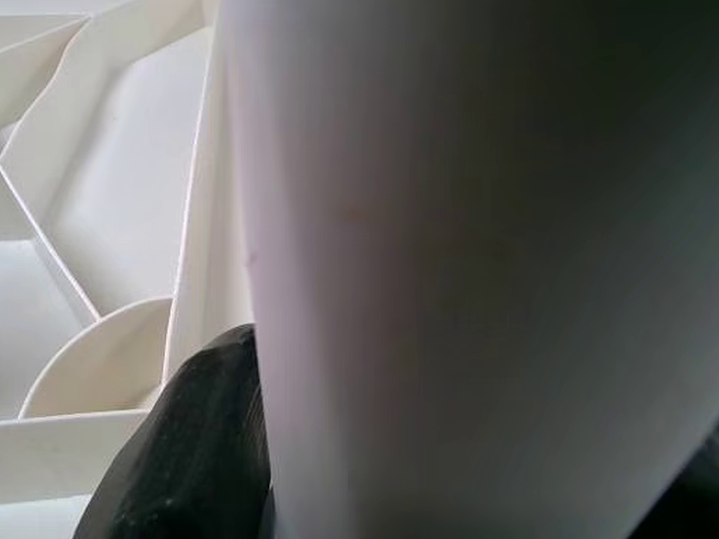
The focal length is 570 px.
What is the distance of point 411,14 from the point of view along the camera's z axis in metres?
0.046

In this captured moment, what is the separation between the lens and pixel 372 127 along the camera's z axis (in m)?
0.050

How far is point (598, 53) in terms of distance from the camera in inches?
1.75

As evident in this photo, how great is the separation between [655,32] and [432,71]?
0.017 m

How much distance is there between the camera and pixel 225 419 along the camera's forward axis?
62mm

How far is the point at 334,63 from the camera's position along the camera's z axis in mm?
50

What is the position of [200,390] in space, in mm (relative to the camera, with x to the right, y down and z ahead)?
(-19, 14, 65)

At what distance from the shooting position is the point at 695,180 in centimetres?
4.9

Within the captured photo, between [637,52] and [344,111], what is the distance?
0.078 ft

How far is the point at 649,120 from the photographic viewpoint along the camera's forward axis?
4.6cm

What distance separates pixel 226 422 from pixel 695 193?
2.00 inches

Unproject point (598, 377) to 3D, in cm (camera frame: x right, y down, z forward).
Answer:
(2.4, 1.1, 5.7)

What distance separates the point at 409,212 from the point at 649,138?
0.020 metres

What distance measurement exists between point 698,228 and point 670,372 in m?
0.016

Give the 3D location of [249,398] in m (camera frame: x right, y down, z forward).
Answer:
(-0.013, 0.015, 0.065)

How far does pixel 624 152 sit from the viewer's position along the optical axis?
0.047 meters

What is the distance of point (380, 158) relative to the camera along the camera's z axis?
51mm
